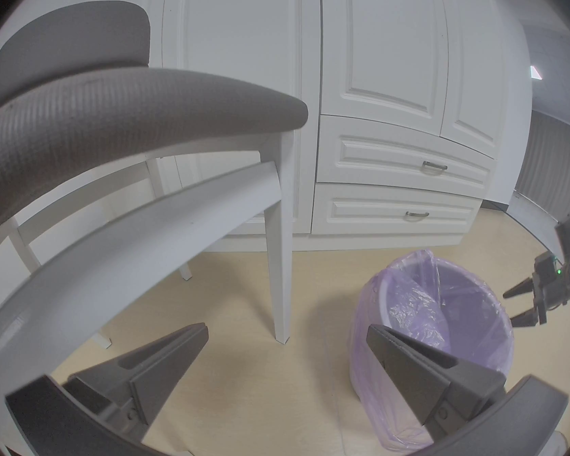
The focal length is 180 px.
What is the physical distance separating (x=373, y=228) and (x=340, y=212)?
14.7 centimetres

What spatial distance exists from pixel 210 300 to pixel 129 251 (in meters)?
0.466

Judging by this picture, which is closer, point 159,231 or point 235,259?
point 159,231

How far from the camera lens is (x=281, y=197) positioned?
176 mm

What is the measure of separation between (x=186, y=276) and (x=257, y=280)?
236mm

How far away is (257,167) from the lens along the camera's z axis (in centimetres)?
14.1

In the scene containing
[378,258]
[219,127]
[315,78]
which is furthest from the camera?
[378,258]

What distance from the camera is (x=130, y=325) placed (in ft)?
1.162

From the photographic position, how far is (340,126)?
1.362 feet

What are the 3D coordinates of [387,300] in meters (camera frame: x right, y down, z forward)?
(0.128, 0.089, 0.190)

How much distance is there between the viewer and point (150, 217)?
2.57 inches

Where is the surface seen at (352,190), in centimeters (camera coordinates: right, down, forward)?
(20.6, -11.6, 51.7)

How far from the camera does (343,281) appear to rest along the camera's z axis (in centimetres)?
52.3

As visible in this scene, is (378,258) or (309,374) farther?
(378,258)

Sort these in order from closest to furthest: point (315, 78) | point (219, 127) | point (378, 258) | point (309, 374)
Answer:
point (219, 127), point (309, 374), point (315, 78), point (378, 258)

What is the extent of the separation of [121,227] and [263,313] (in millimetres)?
435

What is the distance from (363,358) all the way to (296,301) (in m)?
0.291

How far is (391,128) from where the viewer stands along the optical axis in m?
0.410

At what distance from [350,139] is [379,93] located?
0.153 metres

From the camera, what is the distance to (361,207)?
21.53 inches

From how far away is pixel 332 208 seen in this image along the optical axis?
549 mm

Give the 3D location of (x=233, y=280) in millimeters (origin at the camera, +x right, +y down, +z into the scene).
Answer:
(-161, 163, 527)

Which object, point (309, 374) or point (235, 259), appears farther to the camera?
point (235, 259)
